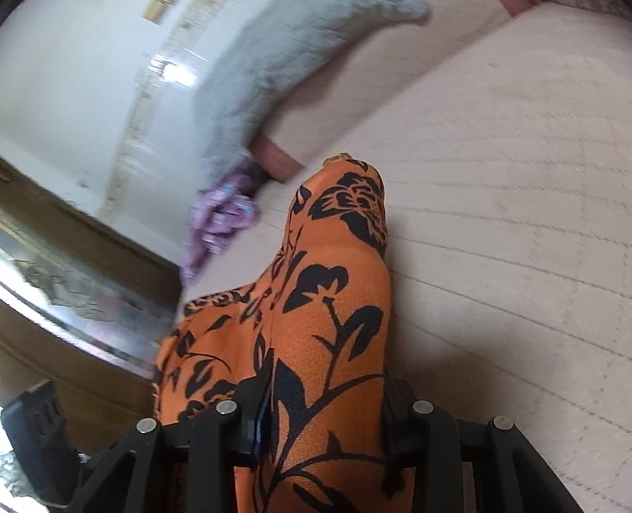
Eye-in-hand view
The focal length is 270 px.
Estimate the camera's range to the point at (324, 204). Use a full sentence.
The picture puts the point at (324, 204) at a depth of 161 mm.
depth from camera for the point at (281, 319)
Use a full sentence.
The depth at the point at (281, 319) is 109 mm.
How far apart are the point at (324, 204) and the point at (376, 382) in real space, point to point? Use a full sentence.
Taking depth into account, the point at (324, 204) and the point at (376, 382) are 107 mm apart.
